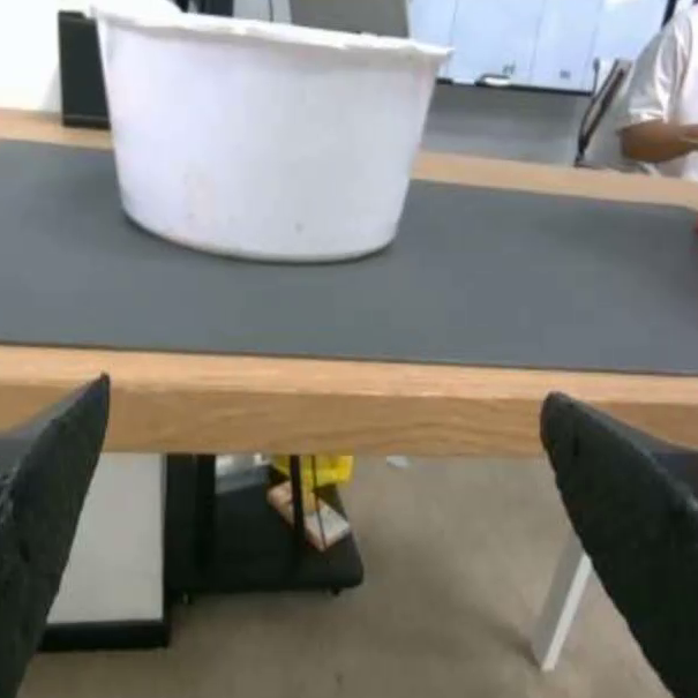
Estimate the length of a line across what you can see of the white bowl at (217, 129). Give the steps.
Real size ≈ 18.3 cm
Edge pixels: (110, 110), (411, 164)
Apparent size = √((411 − 110)² + (164 − 110)²) = 306 px
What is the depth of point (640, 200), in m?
0.69
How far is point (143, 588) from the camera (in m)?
1.10
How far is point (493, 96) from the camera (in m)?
3.01
